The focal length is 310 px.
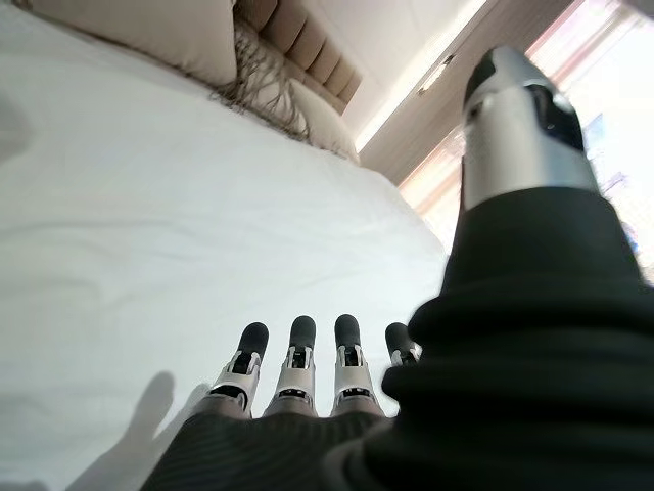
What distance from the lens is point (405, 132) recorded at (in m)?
2.680

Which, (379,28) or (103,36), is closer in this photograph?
(103,36)

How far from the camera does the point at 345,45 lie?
1.804 meters

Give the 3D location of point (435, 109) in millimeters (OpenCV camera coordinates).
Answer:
(912, -1086, 2522)

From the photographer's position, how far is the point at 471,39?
2234 millimetres

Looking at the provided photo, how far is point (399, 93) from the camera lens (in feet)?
8.175

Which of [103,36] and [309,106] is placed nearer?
[103,36]

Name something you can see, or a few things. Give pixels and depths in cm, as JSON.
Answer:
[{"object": "padded headboard", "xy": [300, 52], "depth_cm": 148.0}]

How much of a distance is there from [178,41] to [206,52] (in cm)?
9.6

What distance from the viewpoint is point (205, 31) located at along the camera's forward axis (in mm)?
905

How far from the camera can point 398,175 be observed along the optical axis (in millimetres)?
2849

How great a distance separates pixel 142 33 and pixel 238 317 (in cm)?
79.4

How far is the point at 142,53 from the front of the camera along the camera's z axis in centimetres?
77.6

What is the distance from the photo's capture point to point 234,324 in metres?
0.307

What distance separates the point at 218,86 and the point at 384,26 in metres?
1.375

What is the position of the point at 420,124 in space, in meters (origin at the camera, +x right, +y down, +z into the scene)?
(0.818, -1.006, 2.606)

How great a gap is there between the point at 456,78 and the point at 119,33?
7.729ft
